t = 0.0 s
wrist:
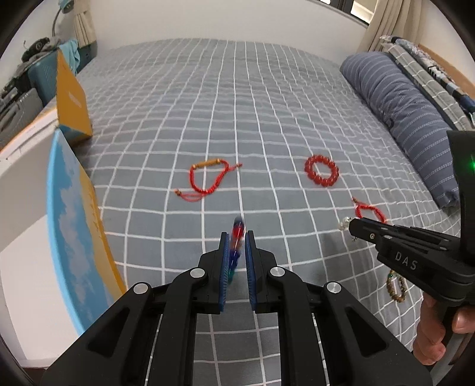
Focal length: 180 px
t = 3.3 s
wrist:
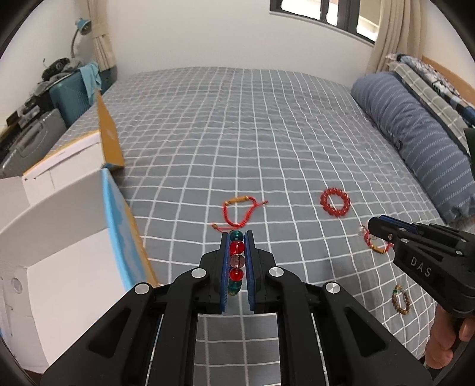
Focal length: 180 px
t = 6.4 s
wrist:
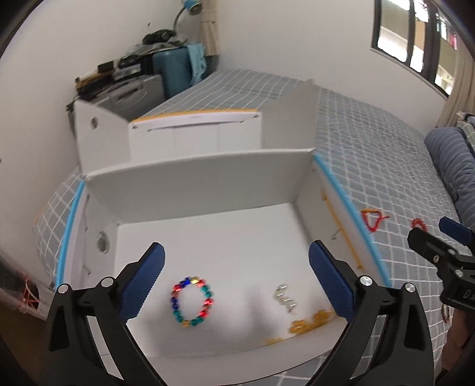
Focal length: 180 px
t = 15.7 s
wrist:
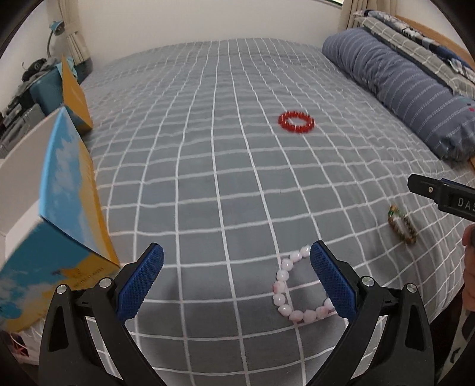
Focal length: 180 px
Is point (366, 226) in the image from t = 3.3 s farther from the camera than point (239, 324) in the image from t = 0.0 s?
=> Yes.
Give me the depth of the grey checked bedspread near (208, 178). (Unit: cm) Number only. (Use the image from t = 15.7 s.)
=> 22.0
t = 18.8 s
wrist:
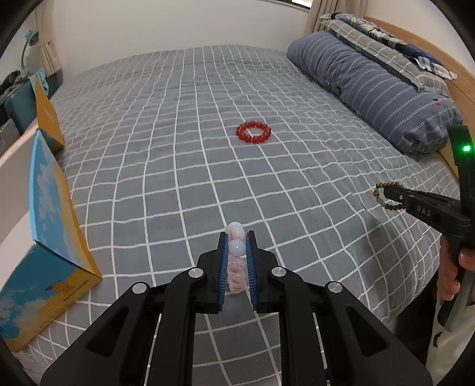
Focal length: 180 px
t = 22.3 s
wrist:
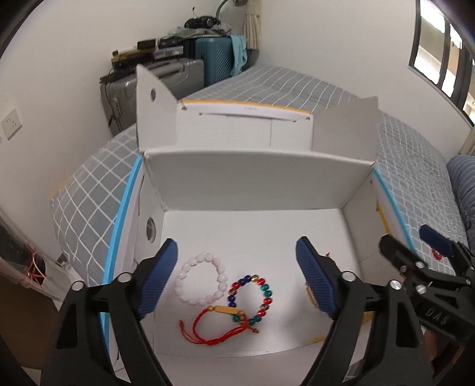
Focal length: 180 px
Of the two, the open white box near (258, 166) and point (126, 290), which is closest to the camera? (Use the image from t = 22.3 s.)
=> point (126, 290)
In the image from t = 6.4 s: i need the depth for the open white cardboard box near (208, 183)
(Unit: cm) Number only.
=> 24.7
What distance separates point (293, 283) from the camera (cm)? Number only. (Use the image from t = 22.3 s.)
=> 22.3
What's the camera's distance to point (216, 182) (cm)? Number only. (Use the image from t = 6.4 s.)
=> 24.9
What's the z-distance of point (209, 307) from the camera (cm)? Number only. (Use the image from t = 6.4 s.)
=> 20.5
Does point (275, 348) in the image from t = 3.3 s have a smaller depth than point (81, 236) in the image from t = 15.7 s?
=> No.
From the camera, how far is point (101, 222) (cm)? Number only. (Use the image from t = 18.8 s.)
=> 19.6
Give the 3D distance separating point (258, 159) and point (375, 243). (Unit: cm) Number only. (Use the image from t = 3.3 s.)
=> 31.2
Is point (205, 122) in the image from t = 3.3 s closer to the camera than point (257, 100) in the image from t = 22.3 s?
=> Yes.
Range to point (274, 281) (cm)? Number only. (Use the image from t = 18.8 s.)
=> 6.8
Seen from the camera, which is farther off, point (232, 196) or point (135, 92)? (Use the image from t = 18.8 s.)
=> point (135, 92)
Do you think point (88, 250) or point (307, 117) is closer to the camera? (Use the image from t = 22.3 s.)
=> point (88, 250)
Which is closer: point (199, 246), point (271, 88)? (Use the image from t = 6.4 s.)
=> point (199, 246)
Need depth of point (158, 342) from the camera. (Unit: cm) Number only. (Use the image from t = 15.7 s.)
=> 11.3
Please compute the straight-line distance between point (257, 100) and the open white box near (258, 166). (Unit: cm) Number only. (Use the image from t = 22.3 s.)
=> 55.8
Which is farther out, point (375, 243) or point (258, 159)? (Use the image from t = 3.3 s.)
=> point (258, 159)
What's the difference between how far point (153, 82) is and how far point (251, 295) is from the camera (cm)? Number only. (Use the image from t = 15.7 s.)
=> 36.0
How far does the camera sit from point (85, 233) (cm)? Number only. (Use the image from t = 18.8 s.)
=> 18.2
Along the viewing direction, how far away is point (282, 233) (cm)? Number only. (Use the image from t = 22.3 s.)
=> 27.2
